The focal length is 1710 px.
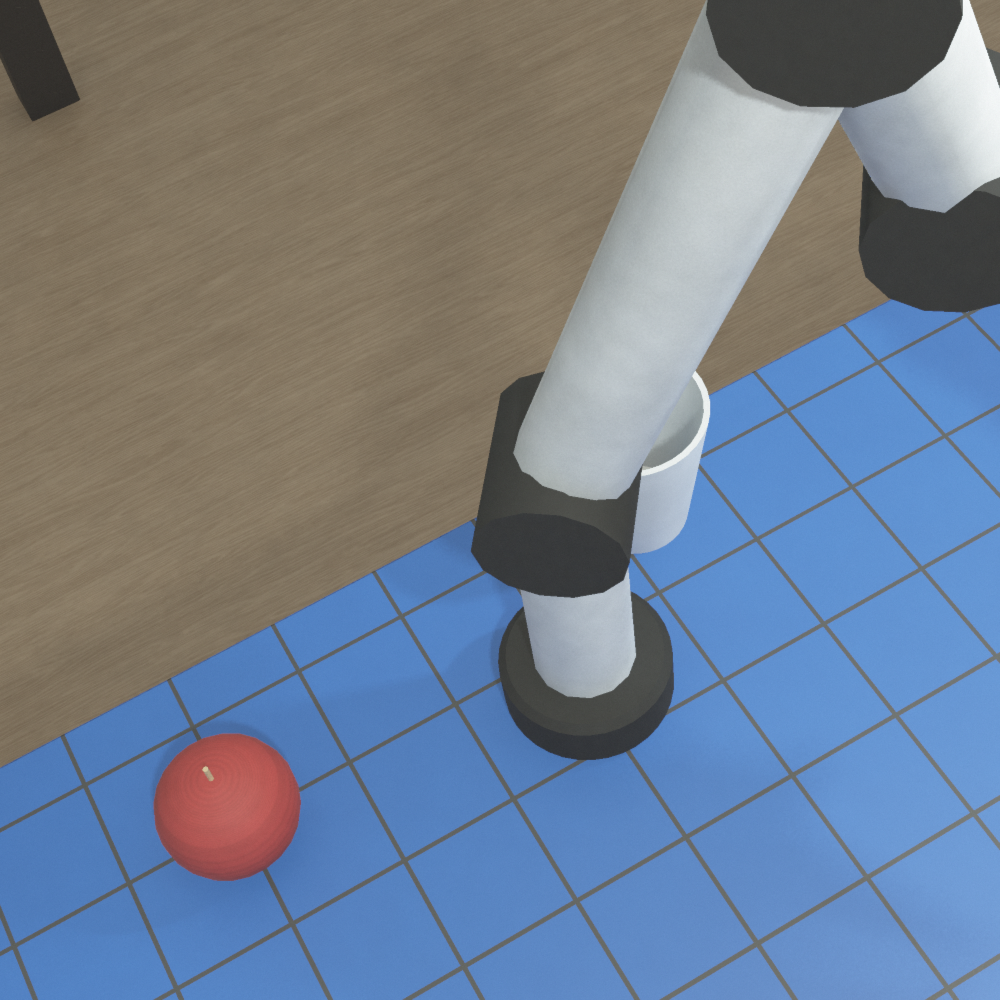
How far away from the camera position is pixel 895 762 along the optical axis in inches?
31.63

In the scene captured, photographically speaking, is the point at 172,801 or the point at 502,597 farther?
the point at 502,597

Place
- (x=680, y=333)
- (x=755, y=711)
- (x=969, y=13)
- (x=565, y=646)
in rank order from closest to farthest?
(x=969, y=13), (x=680, y=333), (x=565, y=646), (x=755, y=711)

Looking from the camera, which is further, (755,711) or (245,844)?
(755,711)

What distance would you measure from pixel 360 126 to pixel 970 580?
1.469 meters

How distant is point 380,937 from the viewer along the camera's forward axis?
78.3cm

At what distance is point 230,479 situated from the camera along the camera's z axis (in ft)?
6.177

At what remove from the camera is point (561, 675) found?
0.786 meters

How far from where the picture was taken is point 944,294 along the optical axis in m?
0.609

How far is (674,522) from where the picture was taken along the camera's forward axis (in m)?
0.865

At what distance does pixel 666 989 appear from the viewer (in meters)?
0.756

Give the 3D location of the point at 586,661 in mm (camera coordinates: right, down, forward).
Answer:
(39, 73, 770)

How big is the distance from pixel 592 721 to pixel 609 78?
59.68 inches

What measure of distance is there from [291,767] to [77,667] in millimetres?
994

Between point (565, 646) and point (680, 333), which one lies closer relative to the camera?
point (680, 333)

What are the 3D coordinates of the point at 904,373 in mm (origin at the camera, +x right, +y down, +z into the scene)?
(219, -69, 926)

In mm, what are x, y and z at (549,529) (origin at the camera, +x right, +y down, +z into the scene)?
(19, 11, 660)

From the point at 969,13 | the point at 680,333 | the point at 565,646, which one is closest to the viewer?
the point at 969,13

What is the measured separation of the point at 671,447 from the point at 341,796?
0.244 meters

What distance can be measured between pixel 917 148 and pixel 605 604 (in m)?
0.273

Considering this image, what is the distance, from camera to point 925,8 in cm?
42.6

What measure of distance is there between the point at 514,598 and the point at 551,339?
1.094m

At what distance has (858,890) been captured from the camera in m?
0.771
